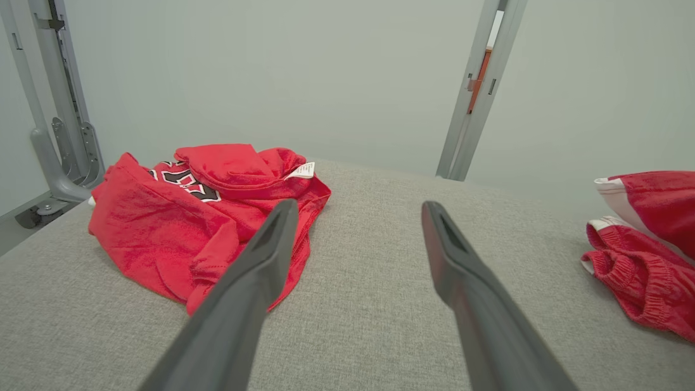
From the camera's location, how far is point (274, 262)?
0.081 m

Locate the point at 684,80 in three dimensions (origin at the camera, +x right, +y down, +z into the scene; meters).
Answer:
(0.742, -0.254, 0.634)

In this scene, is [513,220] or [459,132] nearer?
[513,220]

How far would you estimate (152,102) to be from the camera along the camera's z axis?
804 millimetres

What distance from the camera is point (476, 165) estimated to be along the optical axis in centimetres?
78.6

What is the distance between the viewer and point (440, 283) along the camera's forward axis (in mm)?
85

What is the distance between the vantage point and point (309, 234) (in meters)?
0.315

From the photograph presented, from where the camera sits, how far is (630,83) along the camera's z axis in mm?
652

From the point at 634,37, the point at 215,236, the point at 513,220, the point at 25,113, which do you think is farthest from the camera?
the point at 25,113

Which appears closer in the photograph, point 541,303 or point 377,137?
point 541,303

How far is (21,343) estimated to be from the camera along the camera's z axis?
0.197 m

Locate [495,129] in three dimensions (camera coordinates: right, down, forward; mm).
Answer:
(357, -160, 737)

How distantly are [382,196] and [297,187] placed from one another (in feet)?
0.401

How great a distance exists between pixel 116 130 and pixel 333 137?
2.033 feet

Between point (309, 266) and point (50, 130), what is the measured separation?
37.17 inches

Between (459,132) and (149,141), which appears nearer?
(459,132)

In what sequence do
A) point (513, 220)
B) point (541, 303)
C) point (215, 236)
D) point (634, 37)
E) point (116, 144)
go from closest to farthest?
point (215, 236) < point (541, 303) < point (513, 220) < point (634, 37) < point (116, 144)

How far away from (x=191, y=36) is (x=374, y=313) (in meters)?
0.770

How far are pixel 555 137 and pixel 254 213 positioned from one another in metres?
0.747

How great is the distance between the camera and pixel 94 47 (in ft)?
2.456

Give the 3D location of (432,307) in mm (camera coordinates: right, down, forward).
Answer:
(70, 93, 255)

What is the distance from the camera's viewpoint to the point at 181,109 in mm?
806

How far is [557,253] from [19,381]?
0.467 metres
